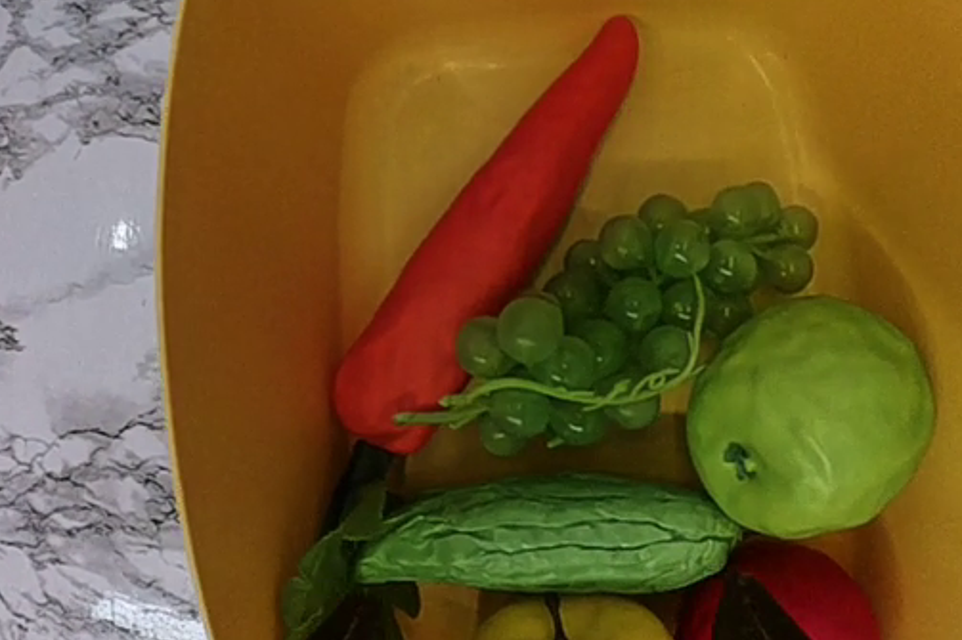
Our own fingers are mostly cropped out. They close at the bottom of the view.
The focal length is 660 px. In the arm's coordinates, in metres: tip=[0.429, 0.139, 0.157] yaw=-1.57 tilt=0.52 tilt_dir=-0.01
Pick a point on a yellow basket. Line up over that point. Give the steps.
Yellow basket: pixel (226, 121)
Spot straight below the gripper: (535, 457)
Error right in the image ~ -0.077 m
Error up in the image ~ 0.098 m
Image right, in the arm's axes = (cos(yaw), sin(yaw)) = (cos(-1.57), sin(-1.57)) = (0.001, -1.000)
Image up, in the arm's axes = (-sin(yaw), cos(yaw)) = (1.000, 0.001)
Move = error right * image right + error up * image up = -0.077 * (0.001, -1.000) + 0.098 * (1.000, 0.001) = (0.098, 0.077) m
New position = tip + move = (0.429, 0.139) + (0.098, 0.077) = (0.527, 0.216) m
Length of the move = sqrt(0.098**2 + 0.077**2) = 0.125 m
Lined up to begin with (within 0.02 m)? 0.125 >= 0.02, so no
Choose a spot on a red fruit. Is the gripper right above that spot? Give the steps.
Red fruit: pixel (819, 598)
Spot straight below the gripper: (535, 457)
Error right in the image ~ 0.092 m
Error up in the image ~ -0.044 m
Image right, in the arm's axes = (cos(yaw), sin(yaw)) = (cos(-1.57), sin(-1.57)) = (0.001, -1.000)
Image up, in the arm's axes = (-sin(yaw), cos(yaw)) = (1.000, 0.001)
Move = error right * image right + error up * image up = 0.092 * (0.001, -1.000) + (-0.044) * (1.000, 0.001) = (-0.044, -0.092) m
New position = tip + move = (0.429, 0.139) + (-0.044, -0.092) = (0.385, 0.047) m
Length of the move = sqrt((-0.044)**2 + (-0.092)**2) = 0.102 m
Lined up (within 0.02 m)? 0.102 >= 0.02, so no
